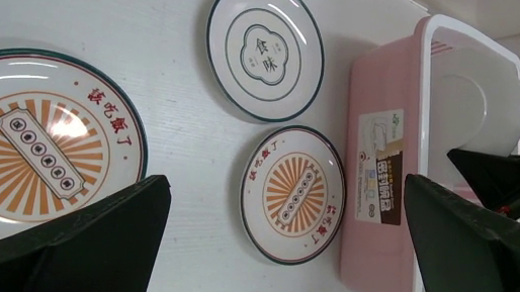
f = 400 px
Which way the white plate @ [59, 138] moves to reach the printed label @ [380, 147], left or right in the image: right.
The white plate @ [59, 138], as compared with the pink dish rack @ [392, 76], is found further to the left in the image.
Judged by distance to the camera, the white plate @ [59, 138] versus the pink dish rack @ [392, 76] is closer.
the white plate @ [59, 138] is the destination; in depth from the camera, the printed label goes closer
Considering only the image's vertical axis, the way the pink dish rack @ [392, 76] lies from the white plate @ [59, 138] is up.
